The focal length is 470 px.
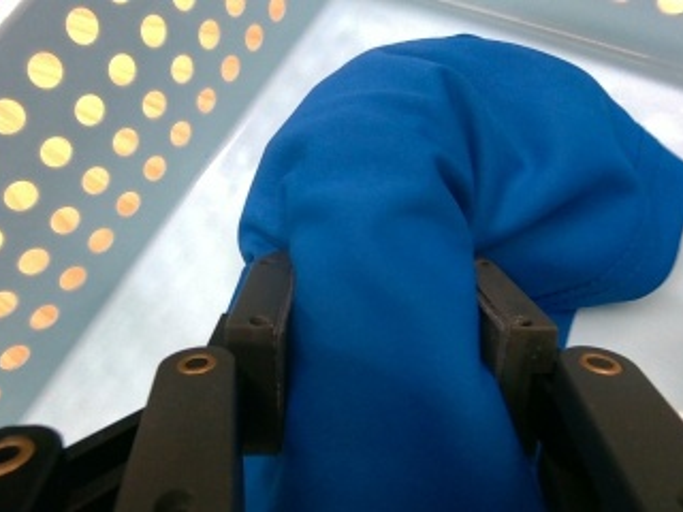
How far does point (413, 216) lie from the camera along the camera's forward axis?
0.075 m

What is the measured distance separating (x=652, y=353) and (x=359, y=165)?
104 millimetres

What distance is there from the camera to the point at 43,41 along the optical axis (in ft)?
0.362

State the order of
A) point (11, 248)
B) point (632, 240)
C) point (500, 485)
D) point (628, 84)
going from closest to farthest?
point (500, 485)
point (632, 240)
point (11, 248)
point (628, 84)

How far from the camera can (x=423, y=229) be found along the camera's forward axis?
75mm

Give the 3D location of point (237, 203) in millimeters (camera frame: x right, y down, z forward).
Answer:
(-38, -19, 168)

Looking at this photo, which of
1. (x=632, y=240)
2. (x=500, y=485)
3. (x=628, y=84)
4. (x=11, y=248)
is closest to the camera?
(x=500, y=485)

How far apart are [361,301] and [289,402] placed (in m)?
0.019

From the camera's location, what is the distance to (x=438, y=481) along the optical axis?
0.207 feet

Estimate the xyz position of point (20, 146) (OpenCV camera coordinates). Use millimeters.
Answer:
(-83, -28, 116)

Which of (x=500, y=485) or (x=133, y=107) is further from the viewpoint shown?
(x=133, y=107)

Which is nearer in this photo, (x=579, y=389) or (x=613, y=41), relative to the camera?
(x=579, y=389)

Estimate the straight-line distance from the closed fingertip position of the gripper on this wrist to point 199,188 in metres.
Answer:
0.090

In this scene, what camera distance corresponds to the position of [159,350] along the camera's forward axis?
15.5 cm

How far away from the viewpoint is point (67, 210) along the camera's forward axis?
13.5 cm

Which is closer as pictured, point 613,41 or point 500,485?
point 500,485

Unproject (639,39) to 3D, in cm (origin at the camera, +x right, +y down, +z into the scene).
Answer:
(9.6, -7.0, 15.2)

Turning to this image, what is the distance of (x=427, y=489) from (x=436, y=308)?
25mm

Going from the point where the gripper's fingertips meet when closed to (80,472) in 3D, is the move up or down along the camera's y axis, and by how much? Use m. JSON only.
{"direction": "down", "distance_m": 0.022}

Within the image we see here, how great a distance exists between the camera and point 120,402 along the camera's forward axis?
0.497 feet

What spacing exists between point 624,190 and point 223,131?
0.133 meters

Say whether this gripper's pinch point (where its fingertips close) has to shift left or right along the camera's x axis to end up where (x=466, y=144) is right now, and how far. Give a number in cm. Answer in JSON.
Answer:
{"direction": "right", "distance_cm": 1.8}

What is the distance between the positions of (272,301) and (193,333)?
0.091 meters

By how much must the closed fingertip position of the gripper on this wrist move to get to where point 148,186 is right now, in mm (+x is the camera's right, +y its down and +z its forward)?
(-71, -30, 44)

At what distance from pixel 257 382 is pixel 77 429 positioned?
118 millimetres

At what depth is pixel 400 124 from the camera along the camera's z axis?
0.084m

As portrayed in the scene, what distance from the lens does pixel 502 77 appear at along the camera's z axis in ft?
0.328
